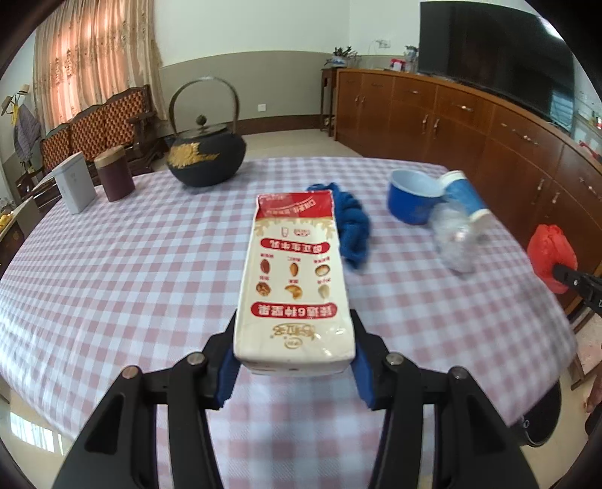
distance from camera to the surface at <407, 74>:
944 millimetres.
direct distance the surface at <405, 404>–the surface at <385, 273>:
181 millimetres.
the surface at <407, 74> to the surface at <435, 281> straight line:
1457 millimetres.
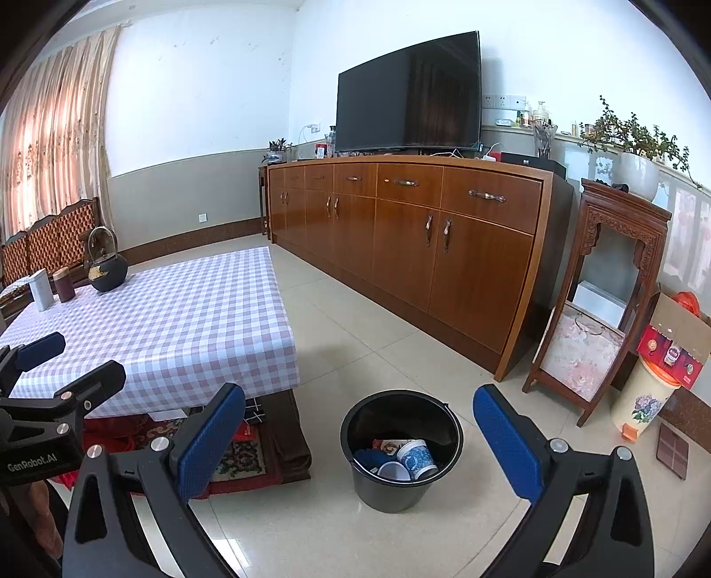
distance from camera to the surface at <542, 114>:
750 millimetres.
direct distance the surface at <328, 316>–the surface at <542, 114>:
1412 millimetres.
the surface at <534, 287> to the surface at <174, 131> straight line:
3143 millimetres.
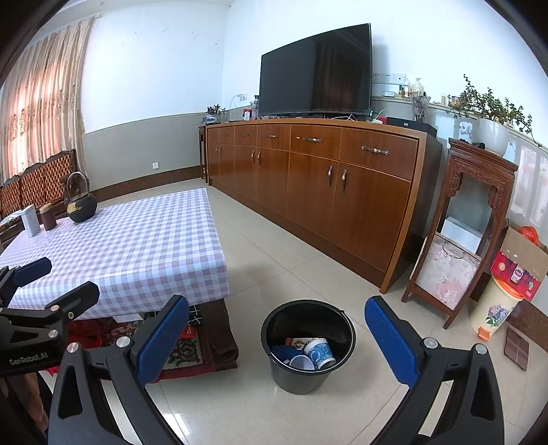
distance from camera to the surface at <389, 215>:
817 millimetres.
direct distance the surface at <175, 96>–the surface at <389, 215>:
2906 millimetres.
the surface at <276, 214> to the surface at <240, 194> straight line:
546 millimetres.
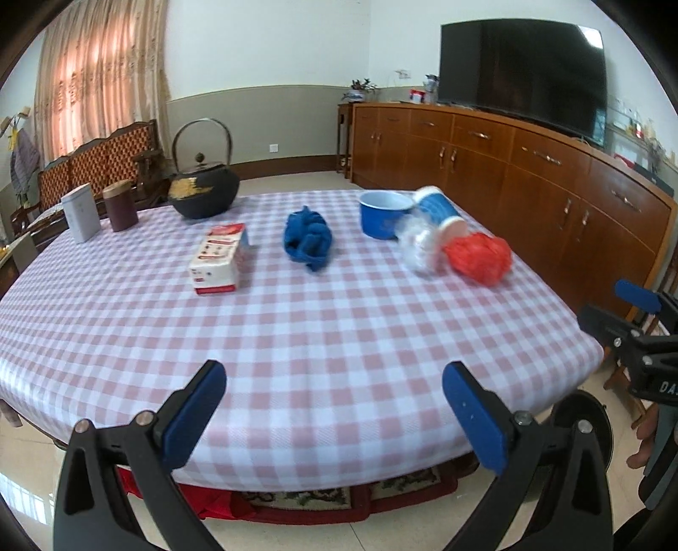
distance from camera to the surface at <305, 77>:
1920 millimetres.
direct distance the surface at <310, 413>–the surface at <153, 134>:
2667 millimetres.
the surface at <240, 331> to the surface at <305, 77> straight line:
2719 millimetres.
